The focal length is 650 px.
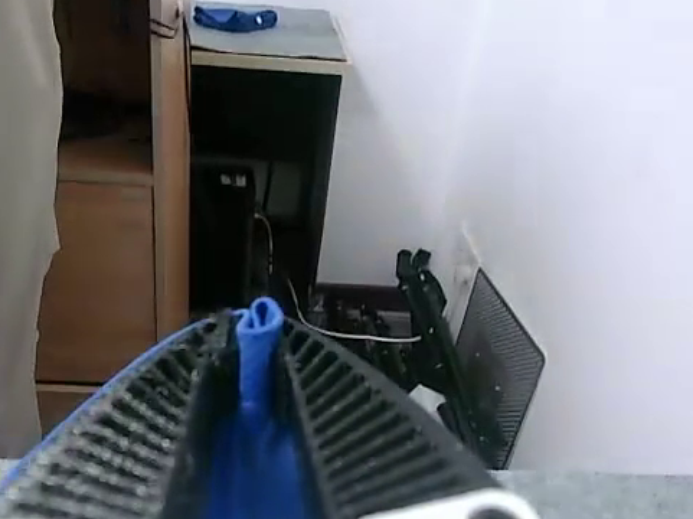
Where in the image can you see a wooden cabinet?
(121,139)

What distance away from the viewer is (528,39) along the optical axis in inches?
37.72

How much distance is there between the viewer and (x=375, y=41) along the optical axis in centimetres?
119.2

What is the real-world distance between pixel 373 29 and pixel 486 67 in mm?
225

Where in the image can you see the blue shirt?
[255, 457]

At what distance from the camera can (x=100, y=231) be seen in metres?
0.83

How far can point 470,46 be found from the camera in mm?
1153

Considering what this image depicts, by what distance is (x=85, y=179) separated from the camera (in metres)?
0.79

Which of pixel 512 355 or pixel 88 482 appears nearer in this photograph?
pixel 88 482

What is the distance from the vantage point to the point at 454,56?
1156 millimetres

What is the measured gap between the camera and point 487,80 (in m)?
1.09

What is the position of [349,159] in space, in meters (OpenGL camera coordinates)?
(0.006, 0.197, -1.280)

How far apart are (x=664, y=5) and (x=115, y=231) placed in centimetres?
67.9

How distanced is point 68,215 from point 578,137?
2.128 feet

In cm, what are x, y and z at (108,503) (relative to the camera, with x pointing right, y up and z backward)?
(-3.0, -3.1, -8.3)

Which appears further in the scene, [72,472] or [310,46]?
[310,46]

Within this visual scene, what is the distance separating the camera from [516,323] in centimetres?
96.8

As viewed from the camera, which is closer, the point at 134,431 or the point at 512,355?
the point at 134,431

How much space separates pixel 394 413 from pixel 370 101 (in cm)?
117.3
